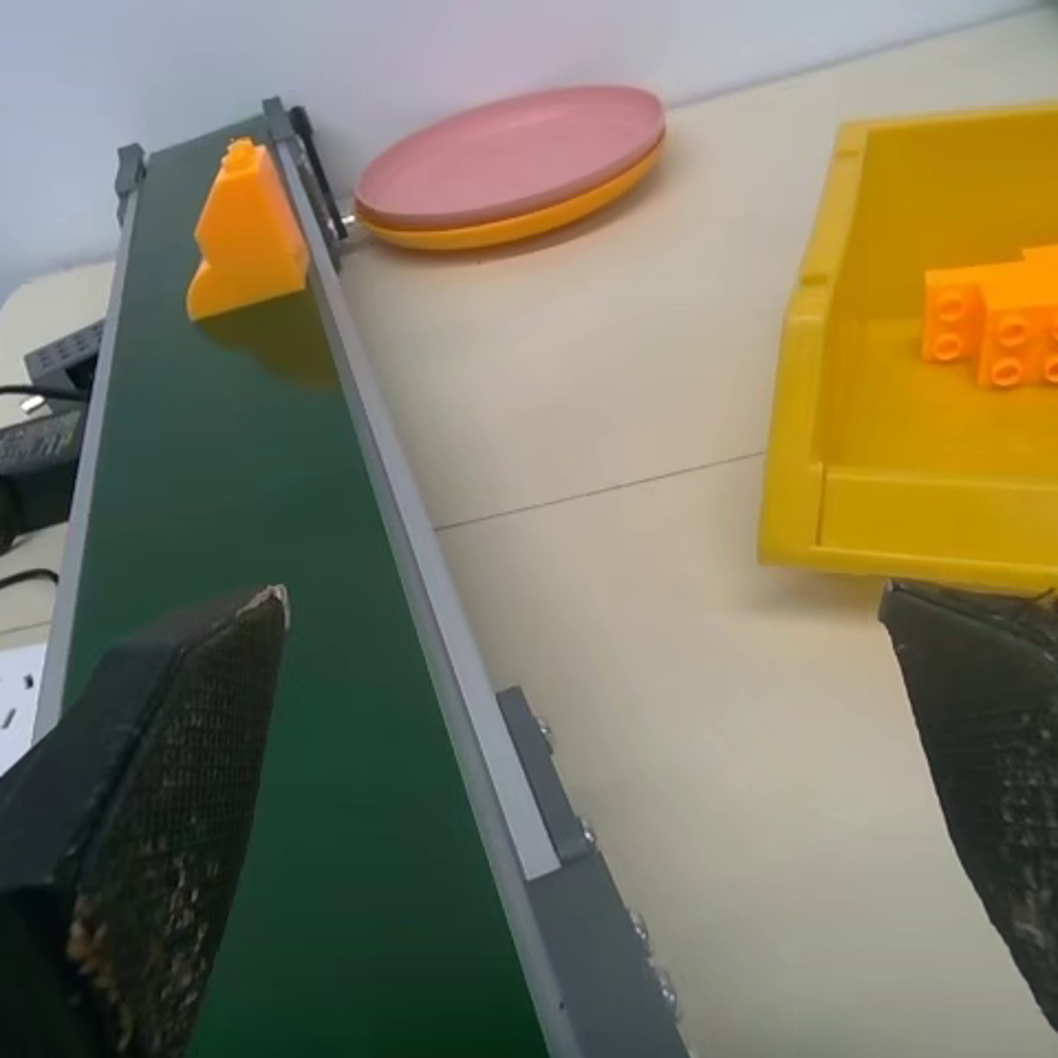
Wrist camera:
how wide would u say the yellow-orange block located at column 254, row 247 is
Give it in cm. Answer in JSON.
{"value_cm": 4.2}
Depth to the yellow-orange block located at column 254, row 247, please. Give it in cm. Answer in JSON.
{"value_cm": 36.2}
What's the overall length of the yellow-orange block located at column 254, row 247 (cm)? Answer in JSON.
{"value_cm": 6.6}
